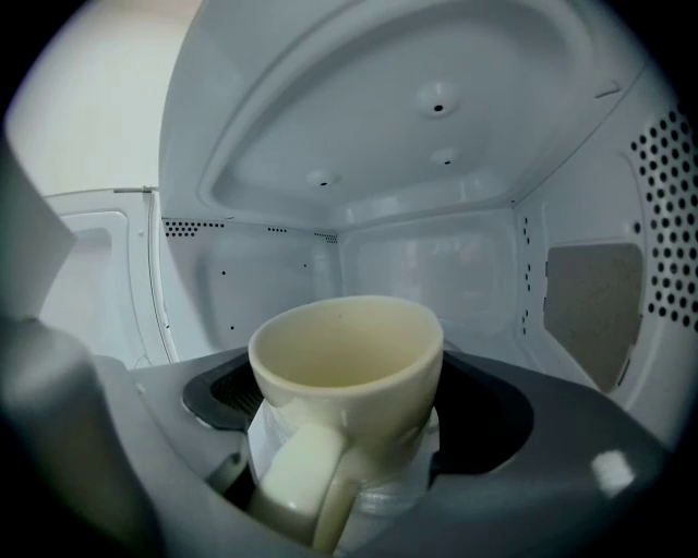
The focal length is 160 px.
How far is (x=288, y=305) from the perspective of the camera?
8.32 inches

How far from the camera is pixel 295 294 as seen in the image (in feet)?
0.73

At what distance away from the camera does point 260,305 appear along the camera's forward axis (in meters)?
0.17

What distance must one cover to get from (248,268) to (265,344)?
0.11 m

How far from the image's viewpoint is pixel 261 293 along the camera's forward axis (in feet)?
0.58

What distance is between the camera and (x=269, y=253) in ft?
0.62

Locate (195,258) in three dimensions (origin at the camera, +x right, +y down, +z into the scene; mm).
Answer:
(-137, -15, 116)

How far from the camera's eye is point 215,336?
0.421ft

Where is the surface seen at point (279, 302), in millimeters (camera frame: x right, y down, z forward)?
(-89, 34, 200)

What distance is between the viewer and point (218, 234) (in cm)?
13.3

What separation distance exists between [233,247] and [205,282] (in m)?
0.04

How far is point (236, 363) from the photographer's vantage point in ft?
0.20

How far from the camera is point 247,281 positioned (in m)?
0.16

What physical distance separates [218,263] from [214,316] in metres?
0.05

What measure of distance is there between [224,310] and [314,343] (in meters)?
0.11

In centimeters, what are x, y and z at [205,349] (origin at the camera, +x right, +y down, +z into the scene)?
(-13.5, 6.9, 11.8)
